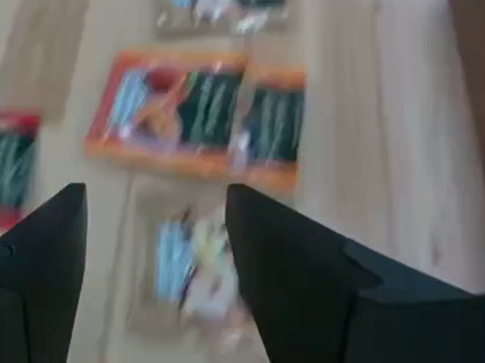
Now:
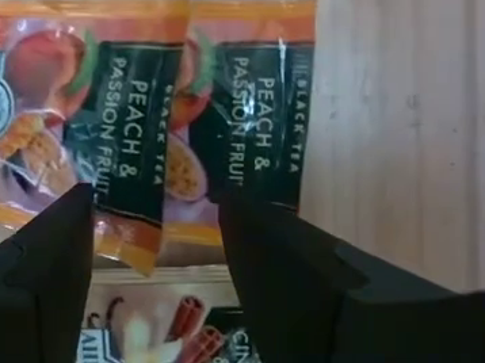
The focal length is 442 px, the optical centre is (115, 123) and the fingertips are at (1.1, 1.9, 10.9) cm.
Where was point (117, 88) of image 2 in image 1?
[207, 90]
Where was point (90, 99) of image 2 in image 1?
[191, 95]
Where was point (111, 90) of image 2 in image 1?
[204, 91]
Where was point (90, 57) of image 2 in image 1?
[192, 77]
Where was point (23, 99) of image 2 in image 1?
[153, 93]
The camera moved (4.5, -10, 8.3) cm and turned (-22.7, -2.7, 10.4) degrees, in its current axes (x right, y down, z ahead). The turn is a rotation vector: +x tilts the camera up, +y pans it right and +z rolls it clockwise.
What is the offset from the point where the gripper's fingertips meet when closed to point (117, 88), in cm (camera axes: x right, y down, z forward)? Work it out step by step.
In image 1: (207, 90)
Lens distortion: small
With the camera's turn undone = (207, 90) rotated by (22.7, 2.7, -10.4) degrees = (216, -124)
Parallax in y = -124 - 88 = -212 px
Pixels from centre = -124 - 123 = -247 px
Depth = (focal length * move down - pixels from centre * move ahead) / parallax = (442 * (-10) - (-247) * 8.3) / (-212) = (-4420 - (-2050.1)) / (-212) = -2369.9 / (-212) = 11.2 cm
Right of the camera = (x - centre x) * depth / focal length = (117 - 115) * 11.2 / 442 = 0.1 cm
Down from the camera = (y - centre y) * depth / focal length = (88 - 123) * 11.2 / 442 = -0.9 cm
Offset = (right, down, depth) - fingertips = (0.1, -0.9, 11.2) - (1.1, 1.9, 10.9) = (-1.0, -2.8, 0.3) cm
Would the fingertips close on that exact spot? no
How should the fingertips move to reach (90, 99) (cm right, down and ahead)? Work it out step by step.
In image 1: (191, 95)
Lens distortion: small
With the camera's turn undone = (191, 95) rotated by (22.7, 2.7, -10.4) degrees = (199, -114)
Parallax in y = -114 - 99 = -213 px
Pixels from centre = -114 - 123 = -237 px
Depth = (focal length * move down - pixels from centre * move ahead) / parallax = (442 * (-10) - (-237) * 8.3) / (-213) = (-4420 - (-1967.1)) / (-213) = -2452.9 / (-213) = 11.5 cm
Right of the camera = (x - centre x) * depth / focal length = (90 - 115) * 11.5 / 442 = -0.7 cm
Down from the camera = (y - centre y) * depth / focal length = (99 - 123) * 11.5 / 442 = -0.6 cm
Offset = (right, down, depth) - fingertips = (-0.7, -0.6, 11.5) - (1.1, 1.9, 10.9) = (-1.8, -2.5, 0.6) cm
Would the fingertips close on that exact spot? no
